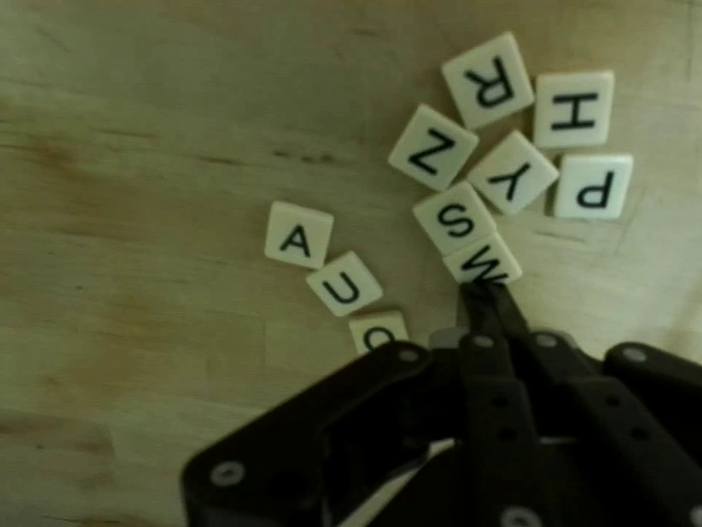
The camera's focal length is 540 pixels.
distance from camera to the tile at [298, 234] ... 0.17m
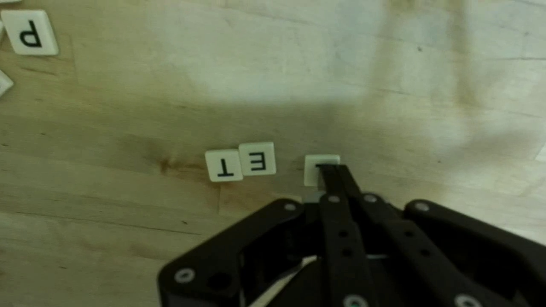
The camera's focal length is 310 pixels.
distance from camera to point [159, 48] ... 0.15m
